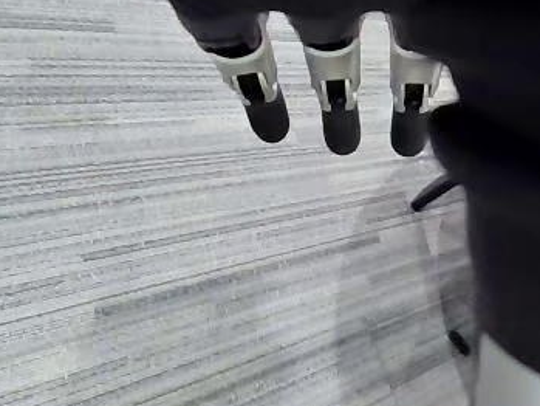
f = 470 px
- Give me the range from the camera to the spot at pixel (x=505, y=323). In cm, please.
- 7.3 cm.
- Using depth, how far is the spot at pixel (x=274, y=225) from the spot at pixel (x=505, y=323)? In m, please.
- 0.578 m.
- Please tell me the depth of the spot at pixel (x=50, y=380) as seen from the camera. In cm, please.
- 50.7 cm.
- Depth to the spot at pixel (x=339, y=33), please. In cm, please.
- 11.4 cm.
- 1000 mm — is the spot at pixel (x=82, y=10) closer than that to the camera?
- Yep.
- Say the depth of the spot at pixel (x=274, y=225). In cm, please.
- 65.0 cm.
